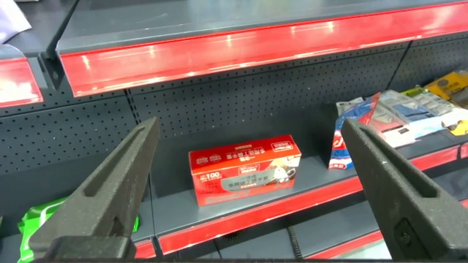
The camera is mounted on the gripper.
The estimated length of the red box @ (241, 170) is 23.6 centimeters.
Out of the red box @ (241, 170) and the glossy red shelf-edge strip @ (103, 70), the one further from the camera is the red box.
